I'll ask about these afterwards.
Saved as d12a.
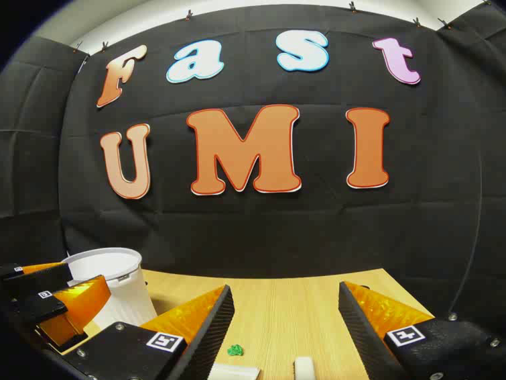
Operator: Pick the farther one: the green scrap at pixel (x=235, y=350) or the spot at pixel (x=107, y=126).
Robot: The spot at pixel (x=107, y=126), it's more distant.
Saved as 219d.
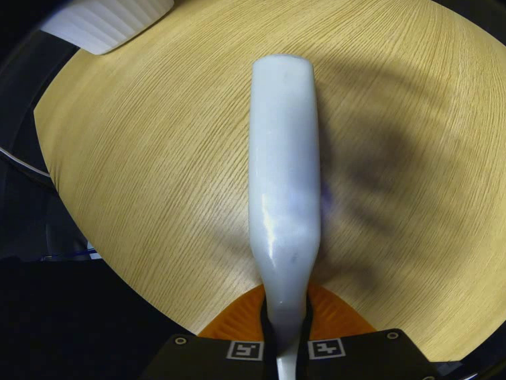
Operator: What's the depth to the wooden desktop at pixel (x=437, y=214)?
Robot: Depth: 12.1 centimetres.
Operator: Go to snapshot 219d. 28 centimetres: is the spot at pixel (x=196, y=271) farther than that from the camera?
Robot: no
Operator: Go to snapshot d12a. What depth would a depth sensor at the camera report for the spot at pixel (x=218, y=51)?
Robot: Around 64.7 centimetres.
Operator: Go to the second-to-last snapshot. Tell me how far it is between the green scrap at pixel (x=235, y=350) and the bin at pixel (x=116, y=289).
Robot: About 28.9 centimetres.
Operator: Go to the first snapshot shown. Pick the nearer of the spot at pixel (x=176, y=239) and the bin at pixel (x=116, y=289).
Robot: The bin at pixel (x=116, y=289) is nearer the lens.
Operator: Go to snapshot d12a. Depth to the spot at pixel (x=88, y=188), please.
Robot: 76.1 centimetres, roughly.
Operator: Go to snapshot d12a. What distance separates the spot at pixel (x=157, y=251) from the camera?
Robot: Approximately 77.6 centimetres.
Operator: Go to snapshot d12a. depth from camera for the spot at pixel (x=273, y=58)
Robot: Looks like 62.6 centimetres.
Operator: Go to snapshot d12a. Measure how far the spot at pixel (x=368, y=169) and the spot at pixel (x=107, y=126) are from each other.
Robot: Estimated: 100.4 centimetres.
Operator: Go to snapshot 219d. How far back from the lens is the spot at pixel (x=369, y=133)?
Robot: That's 13.7 centimetres.
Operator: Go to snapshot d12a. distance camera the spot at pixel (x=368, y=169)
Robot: Looks like 63.7 centimetres.
